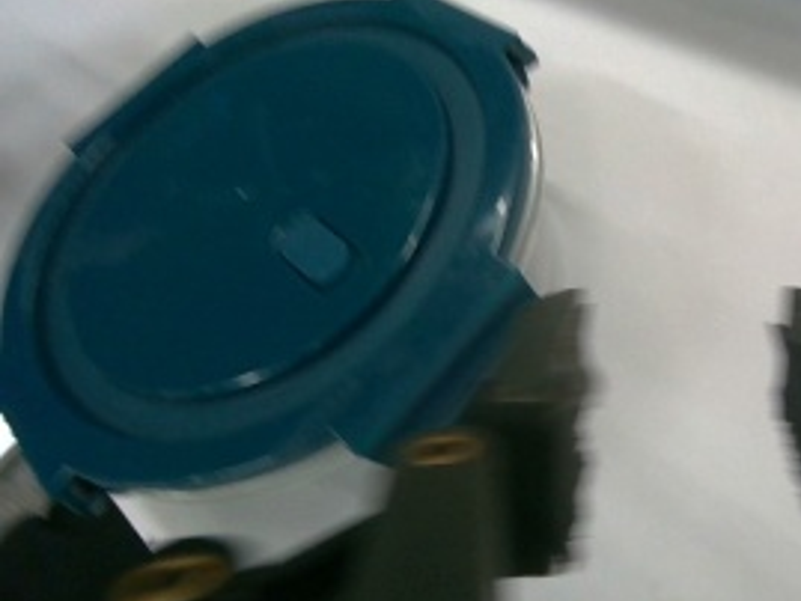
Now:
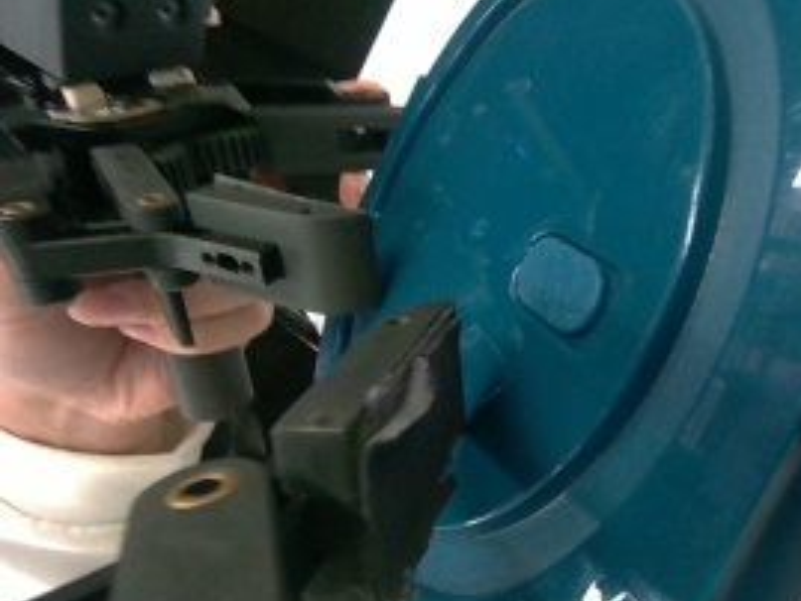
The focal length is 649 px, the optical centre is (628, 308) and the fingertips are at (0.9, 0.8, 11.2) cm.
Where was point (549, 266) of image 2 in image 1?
[307, 238]
